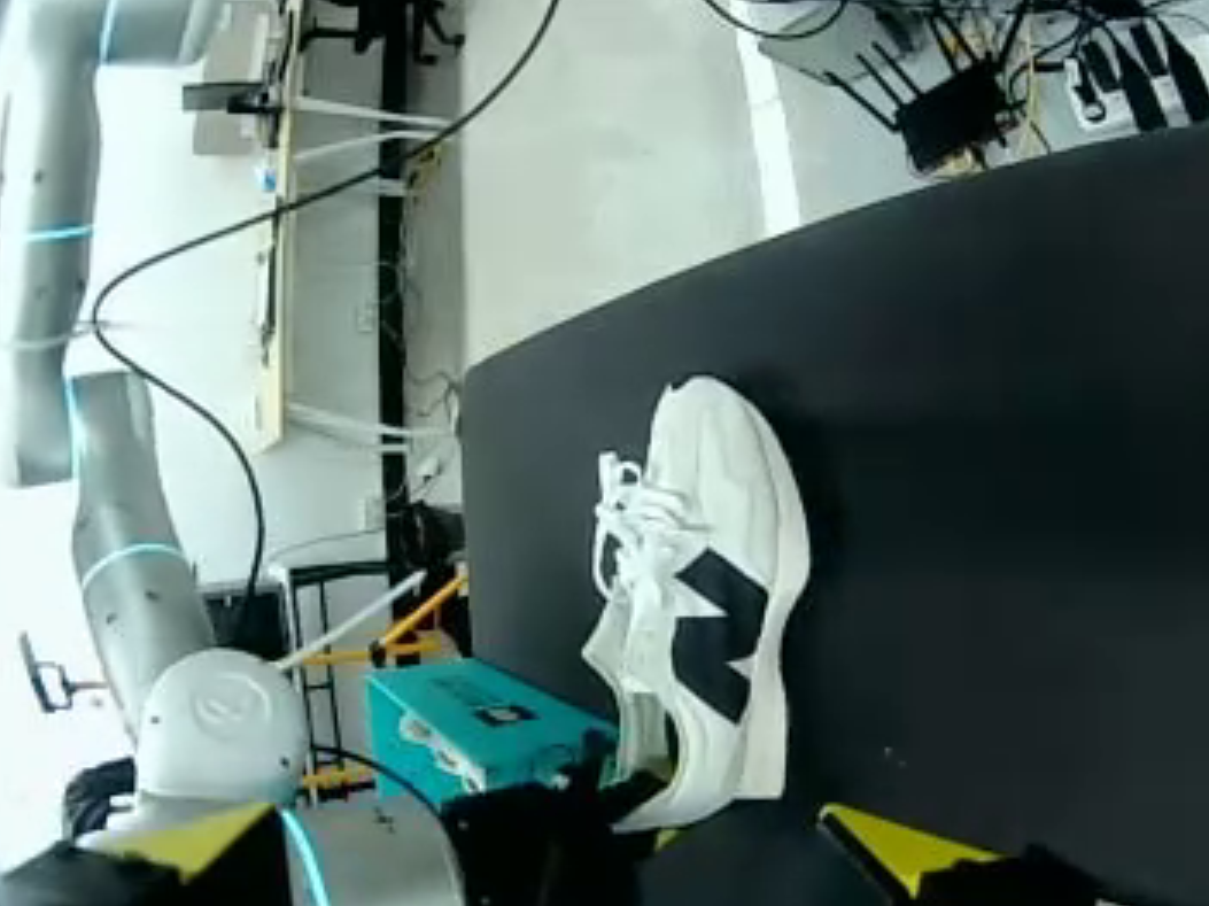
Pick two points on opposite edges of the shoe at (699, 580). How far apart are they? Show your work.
Real size ≈ 28.8 cm
Edges: (680, 826), (715, 379)
Size in the image = √((715 − 680)² + (826 − 379)²) = 448 px
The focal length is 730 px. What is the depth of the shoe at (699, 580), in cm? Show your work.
Distance from the camera = focal length × real size ÷ size in the image = 730 × 28.8 ÷ 448 = 46.9 cm
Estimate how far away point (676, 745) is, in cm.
48.8
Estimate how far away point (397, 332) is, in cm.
346.4
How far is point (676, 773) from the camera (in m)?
0.466
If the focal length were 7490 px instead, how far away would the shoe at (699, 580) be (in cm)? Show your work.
Distance from the camera = focal length × real size ÷ size in the image = 7490 × 28.8 ÷ 448 = 481.5 cm
